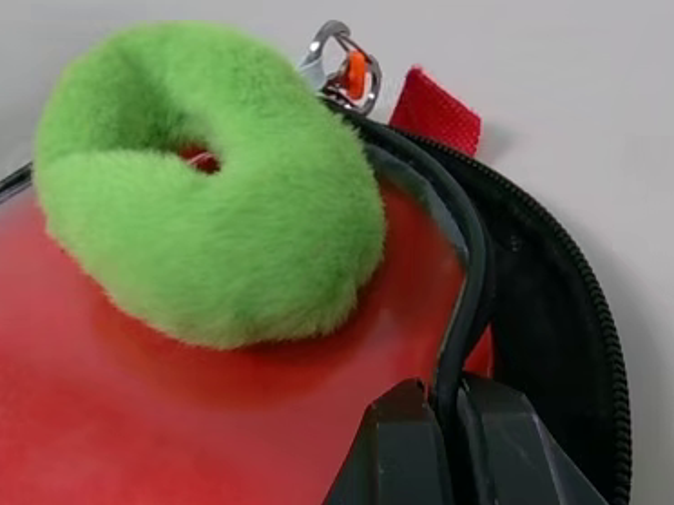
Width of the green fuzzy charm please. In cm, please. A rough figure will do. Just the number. 5
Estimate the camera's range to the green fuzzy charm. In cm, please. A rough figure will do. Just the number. 11
